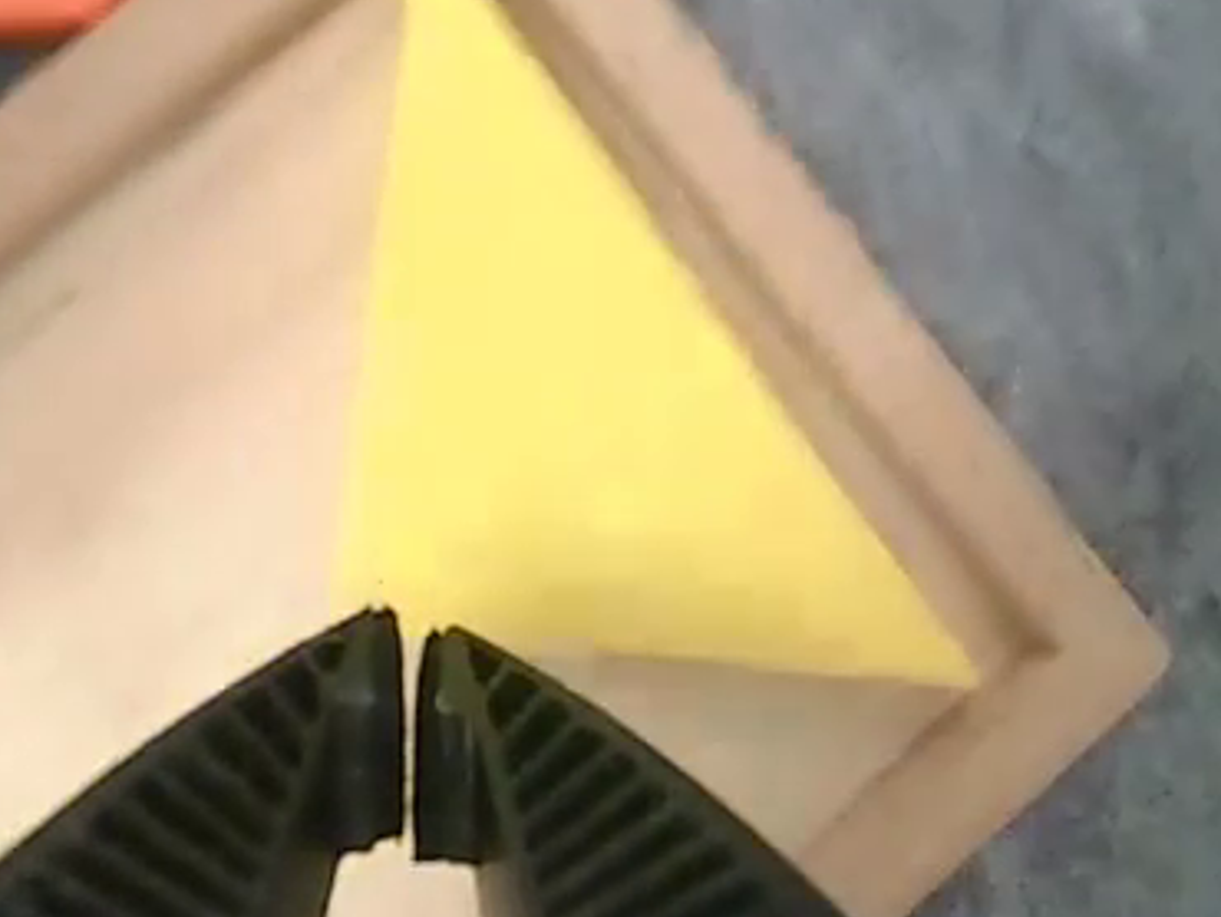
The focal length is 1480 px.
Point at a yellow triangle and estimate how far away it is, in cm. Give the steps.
Position in the image: (572, 394)
Endpoints: (337, 561), (705, 298)
Size in pixels = sqrt((705 - 337)^2 + (561 - 298)^2) = 452 px
True size: about 4.7 cm
Depth = focal length * true size / size in pixels = 1480 * 4.7 / 452 = 15.4 cm
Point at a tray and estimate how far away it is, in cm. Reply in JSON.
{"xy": [744, 229], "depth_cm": 15.3}
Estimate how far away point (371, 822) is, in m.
0.114
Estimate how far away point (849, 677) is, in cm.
16.2
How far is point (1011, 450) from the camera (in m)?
0.157
